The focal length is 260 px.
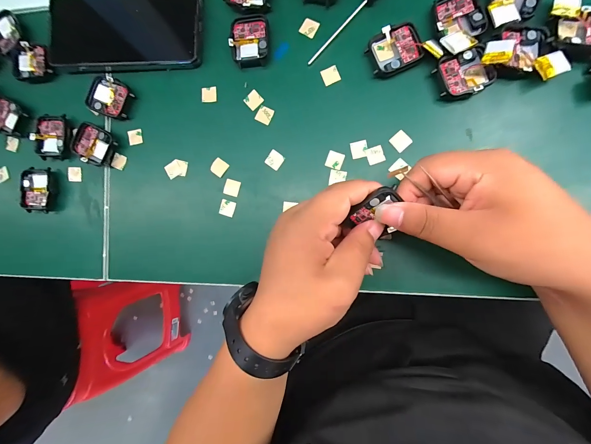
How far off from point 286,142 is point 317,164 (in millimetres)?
37

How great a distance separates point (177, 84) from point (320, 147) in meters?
0.161

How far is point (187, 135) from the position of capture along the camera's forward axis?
268 mm

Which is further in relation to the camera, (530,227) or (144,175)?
(144,175)

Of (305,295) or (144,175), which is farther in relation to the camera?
(144,175)

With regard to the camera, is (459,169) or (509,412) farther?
(509,412)

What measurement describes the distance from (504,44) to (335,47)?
13.7 cm

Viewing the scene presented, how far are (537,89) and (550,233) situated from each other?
161mm

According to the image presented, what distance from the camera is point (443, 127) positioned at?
23.6cm

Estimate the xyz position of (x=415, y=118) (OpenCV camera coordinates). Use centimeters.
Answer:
(10.8, -9.4, 23.7)

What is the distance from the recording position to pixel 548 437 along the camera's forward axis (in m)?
0.203

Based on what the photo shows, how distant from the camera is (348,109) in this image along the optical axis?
24.5cm

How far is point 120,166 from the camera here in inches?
10.93

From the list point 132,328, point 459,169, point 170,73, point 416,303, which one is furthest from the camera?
point 132,328

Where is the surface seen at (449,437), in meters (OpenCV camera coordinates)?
(0.123, 0.171, 0.208)

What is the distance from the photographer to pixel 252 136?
26.0 centimetres

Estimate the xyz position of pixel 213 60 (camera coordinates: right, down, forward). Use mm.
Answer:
(-82, -162, 263)

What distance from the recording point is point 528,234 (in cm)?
15.1

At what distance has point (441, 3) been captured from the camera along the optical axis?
228 millimetres

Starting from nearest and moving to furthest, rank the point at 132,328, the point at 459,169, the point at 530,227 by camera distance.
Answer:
the point at 530,227 < the point at 459,169 < the point at 132,328

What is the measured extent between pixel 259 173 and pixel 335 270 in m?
0.133

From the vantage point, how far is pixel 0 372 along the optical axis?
17.77 inches

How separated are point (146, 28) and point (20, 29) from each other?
0.427 feet
